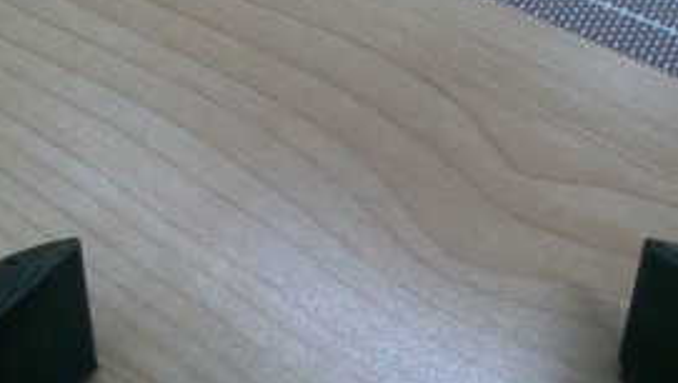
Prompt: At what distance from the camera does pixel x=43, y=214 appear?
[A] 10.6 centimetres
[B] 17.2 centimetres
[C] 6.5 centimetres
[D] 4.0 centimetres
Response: A

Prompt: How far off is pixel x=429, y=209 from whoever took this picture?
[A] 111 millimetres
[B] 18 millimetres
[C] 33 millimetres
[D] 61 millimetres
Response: A

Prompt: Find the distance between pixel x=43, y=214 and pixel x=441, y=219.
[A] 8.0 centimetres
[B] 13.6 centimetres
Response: A

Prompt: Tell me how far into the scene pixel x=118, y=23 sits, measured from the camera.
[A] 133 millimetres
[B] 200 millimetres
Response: A

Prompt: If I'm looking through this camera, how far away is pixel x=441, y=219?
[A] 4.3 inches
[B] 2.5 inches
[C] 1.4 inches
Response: A

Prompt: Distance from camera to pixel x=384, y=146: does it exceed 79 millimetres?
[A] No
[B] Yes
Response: B

